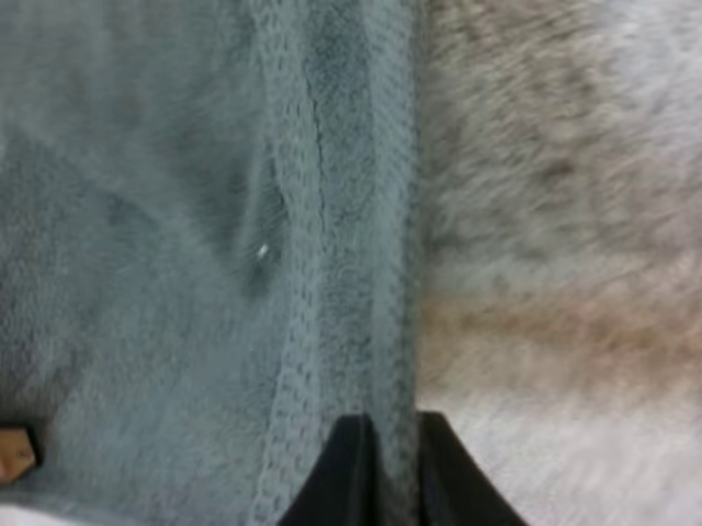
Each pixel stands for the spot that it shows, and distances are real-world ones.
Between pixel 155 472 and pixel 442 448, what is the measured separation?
0.441 feet

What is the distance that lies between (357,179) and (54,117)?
0.317 ft

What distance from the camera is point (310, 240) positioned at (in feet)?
0.492

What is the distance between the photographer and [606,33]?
0.134 meters

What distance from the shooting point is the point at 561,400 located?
0.161 m

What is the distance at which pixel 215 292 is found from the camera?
0.167 metres

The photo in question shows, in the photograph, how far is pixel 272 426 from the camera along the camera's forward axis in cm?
15.6

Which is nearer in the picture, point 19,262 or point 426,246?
point 426,246

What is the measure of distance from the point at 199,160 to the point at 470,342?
0.272ft

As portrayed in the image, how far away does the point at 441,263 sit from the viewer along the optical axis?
0.139 meters

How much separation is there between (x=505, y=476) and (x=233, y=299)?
85 millimetres

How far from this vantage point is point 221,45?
15.9cm

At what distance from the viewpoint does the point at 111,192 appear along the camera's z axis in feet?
0.599

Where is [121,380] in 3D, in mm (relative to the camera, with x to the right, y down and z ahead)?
(-66, 30, 187)

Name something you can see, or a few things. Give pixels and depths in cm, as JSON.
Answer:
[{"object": "towel", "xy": [165, 219], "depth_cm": 17.4}]

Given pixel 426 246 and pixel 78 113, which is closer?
pixel 426 246

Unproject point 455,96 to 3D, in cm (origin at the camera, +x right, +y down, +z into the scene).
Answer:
(2.3, -4.2, 15.9)
